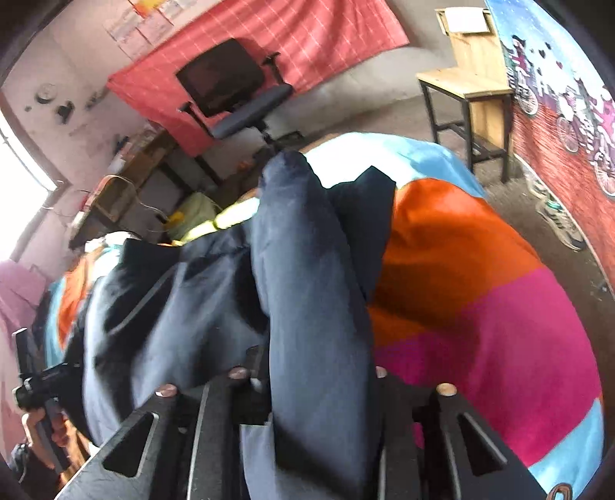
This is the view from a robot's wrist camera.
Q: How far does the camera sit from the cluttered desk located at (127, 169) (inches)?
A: The cluttered desk located at (127, 169) sits about 34.4 inches away.
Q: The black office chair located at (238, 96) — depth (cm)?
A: Roughly 114.7 centimetres from the viewpoint.
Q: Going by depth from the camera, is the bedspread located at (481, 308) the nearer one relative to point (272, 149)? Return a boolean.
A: True
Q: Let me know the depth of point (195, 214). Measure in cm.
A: Around 93.0 centimetres.
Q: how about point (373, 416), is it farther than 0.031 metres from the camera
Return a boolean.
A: True
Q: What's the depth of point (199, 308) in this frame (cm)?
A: 15.8 centimetres or so.
